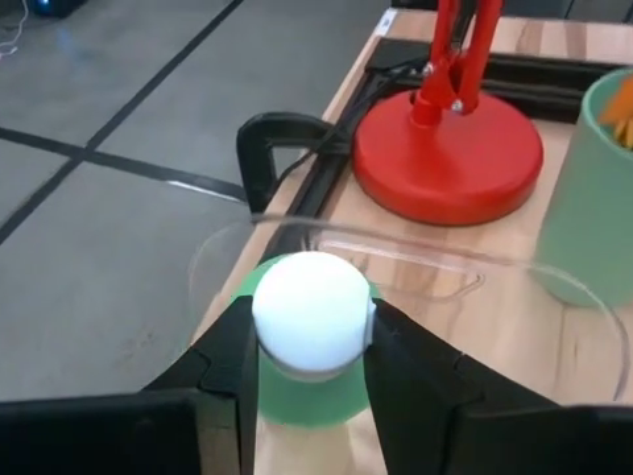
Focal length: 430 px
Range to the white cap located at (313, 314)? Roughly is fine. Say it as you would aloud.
Nine centimetres.
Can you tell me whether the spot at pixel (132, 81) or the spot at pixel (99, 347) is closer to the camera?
The spot at pixel (99, 347).
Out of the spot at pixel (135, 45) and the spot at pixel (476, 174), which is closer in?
The spot at pixel (476, 174).
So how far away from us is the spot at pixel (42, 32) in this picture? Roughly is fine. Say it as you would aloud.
Two hundred fifty-three centimetres.
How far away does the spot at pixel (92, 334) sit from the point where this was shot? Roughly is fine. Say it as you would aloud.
One hundred twenty centimetres.
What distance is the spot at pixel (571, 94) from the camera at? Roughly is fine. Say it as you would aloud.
Forty-one centimetres.
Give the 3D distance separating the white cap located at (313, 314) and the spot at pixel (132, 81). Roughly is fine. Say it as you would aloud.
Two hundred thirty-five centimetres.
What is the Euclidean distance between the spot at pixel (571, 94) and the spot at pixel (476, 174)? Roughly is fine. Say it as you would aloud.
Seventeen centimetres.
